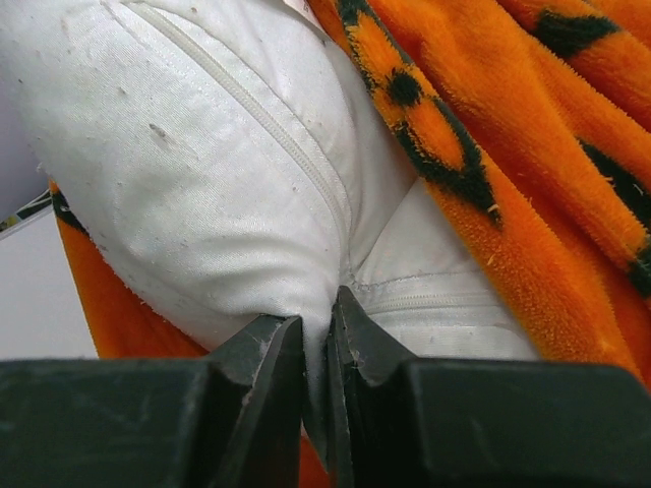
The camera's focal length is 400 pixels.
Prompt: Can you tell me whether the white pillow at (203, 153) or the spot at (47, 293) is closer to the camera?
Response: The white pillow at (203, 153)

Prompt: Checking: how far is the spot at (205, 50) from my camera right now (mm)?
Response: 132 millimetres

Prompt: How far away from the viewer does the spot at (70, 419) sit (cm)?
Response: 3.2 centimetres

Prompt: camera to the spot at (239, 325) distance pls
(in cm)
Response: 11.9 centimetres

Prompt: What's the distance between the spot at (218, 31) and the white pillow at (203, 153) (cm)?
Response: 4.7 centimetres

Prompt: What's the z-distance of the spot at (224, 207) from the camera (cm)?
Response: 12.1 centimetres

